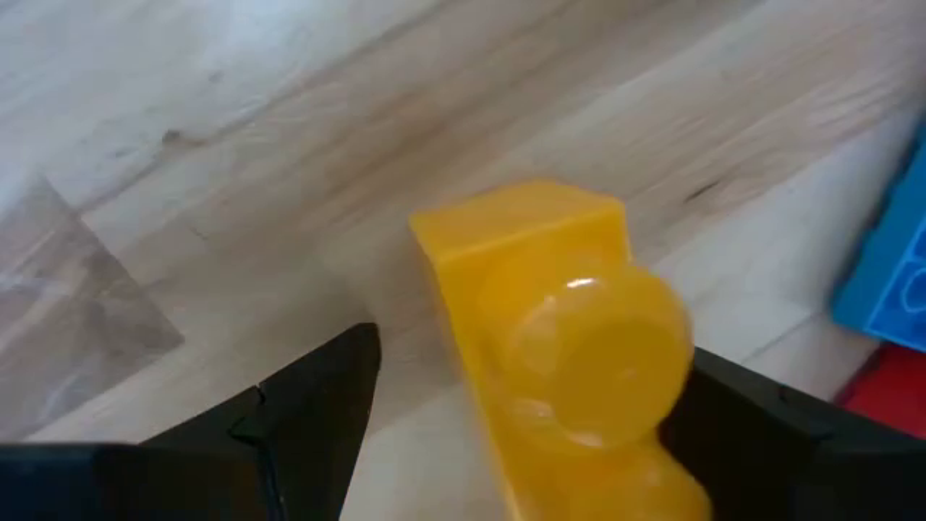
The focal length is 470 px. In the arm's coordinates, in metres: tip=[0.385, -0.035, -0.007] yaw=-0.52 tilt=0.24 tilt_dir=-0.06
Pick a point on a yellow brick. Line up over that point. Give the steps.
Yellow brick: pixel (557, 340)
Spot straight below the gripper: (509, 346)
Offset right in the image: about -0.007 m (as if seen from straight overhead; perspective puts the point's pixel right of the landing spot)
Offset up in the image: about 0.020 m
Image right, in the arm's axes = (cos(yaw), sin(yaw)) = (cos(-0.52), sin(-0.52)) = (0.868, -0.497)
Image up, in the arm's axes = (-sin(yaw), cos(yaw)) = (0.497, 0.868)
Move = offset right * image right + offset up * image up = -0.007 * (0.868, -0.497) + 0.020 * (0.497, 0.868) = (0.004, 0.021) m
Target = tip + move = (0.385, -0.035) + (0.004, 0.021) = (0.389, -0.014) m
Length of the move = sqrt(0.004^2 + 0.021^2) = 0.021 m
Lined up to begin with (within 0.02 m)? 0.021 >= 0.02, so no
